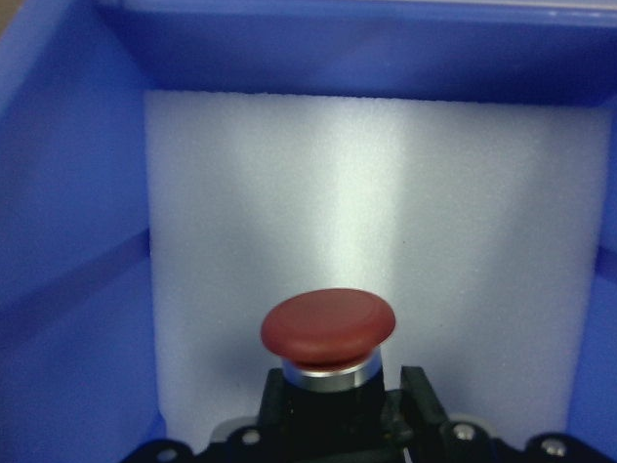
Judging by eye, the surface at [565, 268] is 176 mm from the camera.
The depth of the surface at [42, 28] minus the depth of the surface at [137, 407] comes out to -64 mm.
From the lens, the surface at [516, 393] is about 188 mm away.
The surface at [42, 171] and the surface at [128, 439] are 109 mm apart.
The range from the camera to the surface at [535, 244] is 175 mm.
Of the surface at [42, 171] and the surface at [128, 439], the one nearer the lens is the surface at [42, 171].
